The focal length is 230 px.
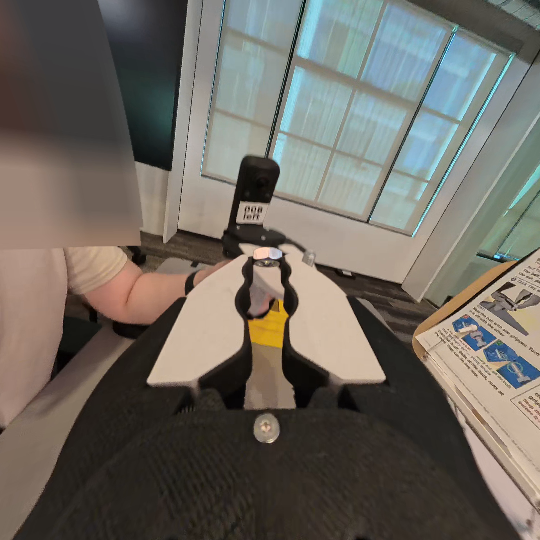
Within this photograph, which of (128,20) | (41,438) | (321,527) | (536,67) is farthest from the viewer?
(536,67)

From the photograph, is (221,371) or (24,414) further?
(24,414)

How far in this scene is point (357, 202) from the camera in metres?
2.979

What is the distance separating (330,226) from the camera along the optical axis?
3012 mm

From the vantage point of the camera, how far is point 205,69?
2269 mm

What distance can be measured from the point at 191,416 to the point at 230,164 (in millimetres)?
2998

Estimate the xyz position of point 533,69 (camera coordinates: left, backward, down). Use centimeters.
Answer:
(-273.6, -235.1, -208.5)

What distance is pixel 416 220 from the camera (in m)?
3.117

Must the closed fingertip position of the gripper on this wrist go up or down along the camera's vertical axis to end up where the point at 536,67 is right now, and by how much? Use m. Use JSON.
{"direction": "up", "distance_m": 2.080}

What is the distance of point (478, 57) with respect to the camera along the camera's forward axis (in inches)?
94.23

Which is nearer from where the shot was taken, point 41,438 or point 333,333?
point 333,333

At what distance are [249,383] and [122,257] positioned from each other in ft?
1.081

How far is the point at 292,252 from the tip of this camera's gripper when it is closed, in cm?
10.4

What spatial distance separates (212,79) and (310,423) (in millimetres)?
3054

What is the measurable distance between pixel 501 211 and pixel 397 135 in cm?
153.8

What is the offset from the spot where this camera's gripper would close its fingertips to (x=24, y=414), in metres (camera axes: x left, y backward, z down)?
(0.314, -0.146, 0.192)

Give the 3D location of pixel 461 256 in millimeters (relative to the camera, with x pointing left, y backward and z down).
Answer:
(-2522, -2990, -176)

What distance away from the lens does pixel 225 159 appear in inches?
105.84

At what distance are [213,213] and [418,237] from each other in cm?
281.0

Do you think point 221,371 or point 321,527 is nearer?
point 321,527

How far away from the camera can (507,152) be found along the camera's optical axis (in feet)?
7.974

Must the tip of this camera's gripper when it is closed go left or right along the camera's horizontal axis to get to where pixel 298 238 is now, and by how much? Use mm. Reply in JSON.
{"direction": "right", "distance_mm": 391}

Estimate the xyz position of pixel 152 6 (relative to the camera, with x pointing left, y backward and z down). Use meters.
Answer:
(0.521, -1.008, -1.172)

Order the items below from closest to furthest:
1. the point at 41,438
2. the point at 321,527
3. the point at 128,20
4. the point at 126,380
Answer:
the point at 321,527, the point at 126,380, the point at 41,438, the point at 128,20

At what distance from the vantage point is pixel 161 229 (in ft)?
8.901

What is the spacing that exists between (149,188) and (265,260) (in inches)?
112.00

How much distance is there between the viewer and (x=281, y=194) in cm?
289.4
